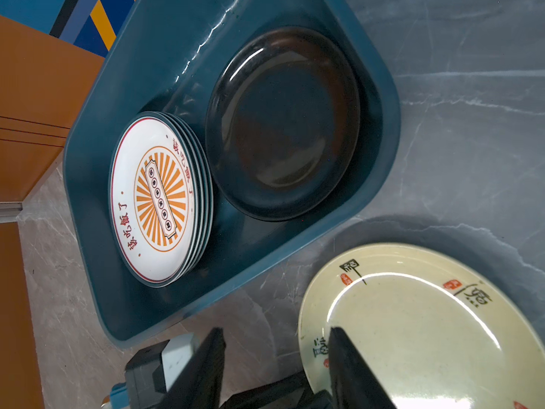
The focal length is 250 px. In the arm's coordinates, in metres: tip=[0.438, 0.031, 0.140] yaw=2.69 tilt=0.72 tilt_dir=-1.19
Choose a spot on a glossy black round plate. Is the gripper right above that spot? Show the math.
Glossy black round plate: at (282, 115)
Going straight down, the gripper lands at: (355, 266)
Error right in the picture ≈ -0.059 m
Error up in the picture ≈ 0.114 m
Picture right, in the arm's axes = (cos(yaw), sin(yaw)) = (cos(2.69), sin(2.69)) = (-0.900, 0.436)
Picture up, in the arm's axes = (-sin(yaw), cos(yaw)) = (-0.436, -0.900)
Move = error right × picture right + error up × picture up = -0.059 × (-0.900, 0.436) + 0.114 × (-0.436, -0.900) = (0.003, -0.128) m
Target = tip + move = (0.438, 0.031) + (0.003, -0.128) = (0.441, -0.097) m
Length of the move = √(0.003² + (-0.128)²) = 0.128 m
Lined up (within 0.02 m)? 0.128 ≥ 0.02, so no
